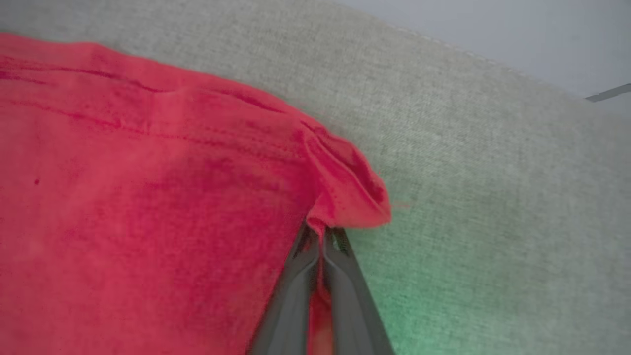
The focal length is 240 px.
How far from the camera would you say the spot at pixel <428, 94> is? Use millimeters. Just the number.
126
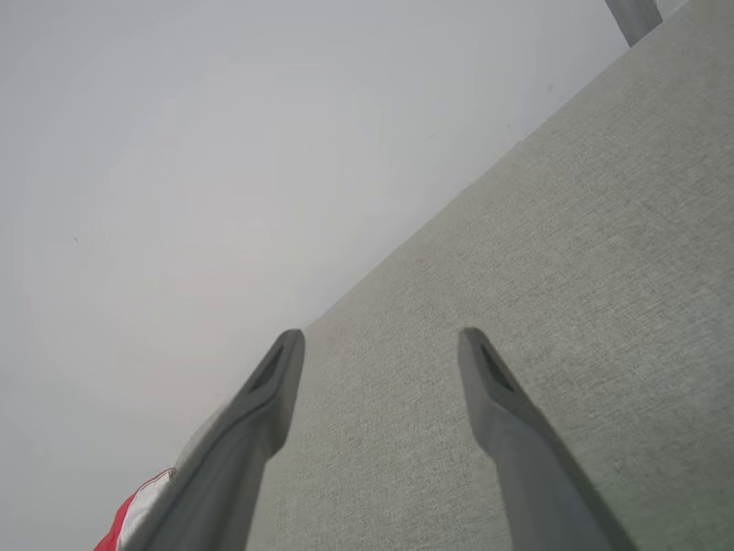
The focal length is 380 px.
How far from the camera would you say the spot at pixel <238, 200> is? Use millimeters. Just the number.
584
